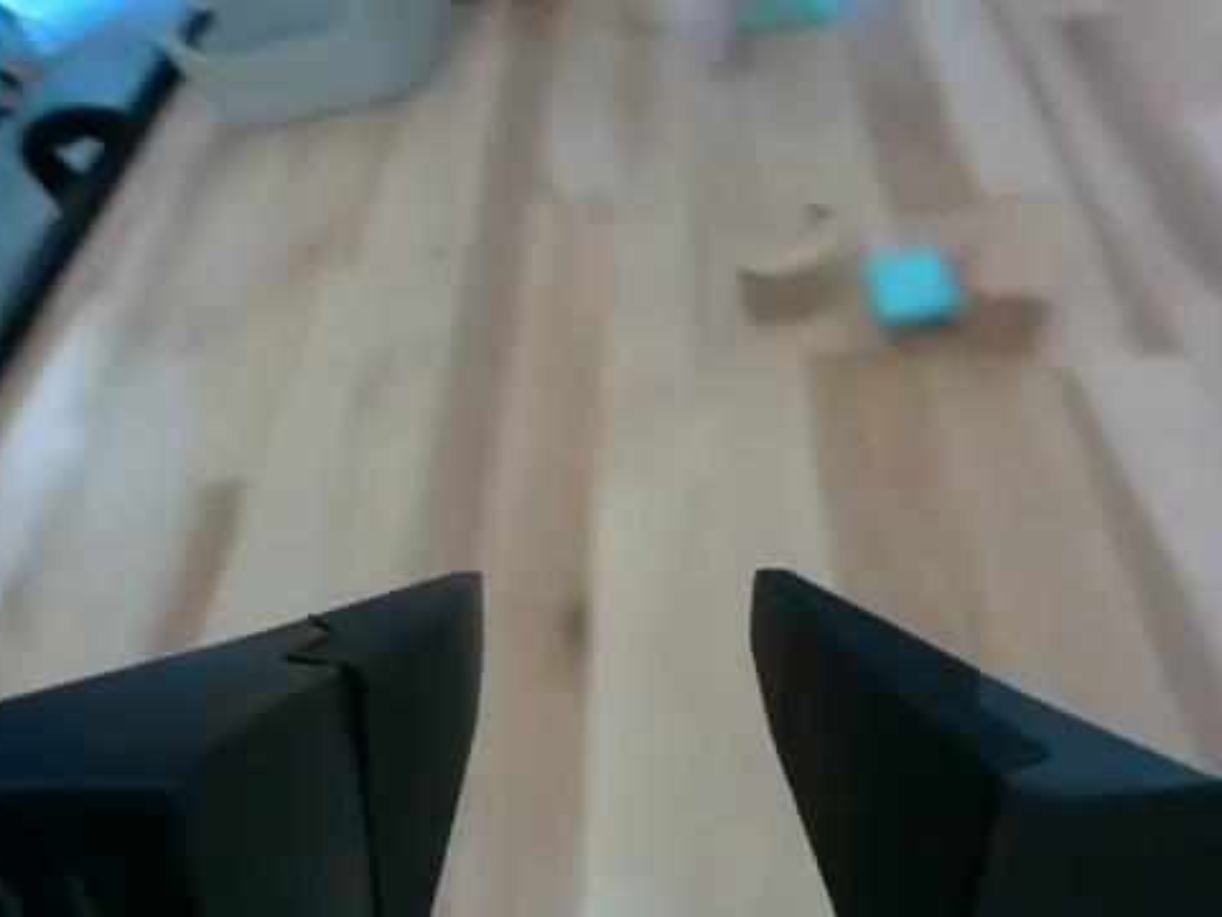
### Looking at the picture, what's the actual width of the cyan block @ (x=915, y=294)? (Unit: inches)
1.4 inches

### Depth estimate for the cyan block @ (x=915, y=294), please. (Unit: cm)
33.9 centimeters

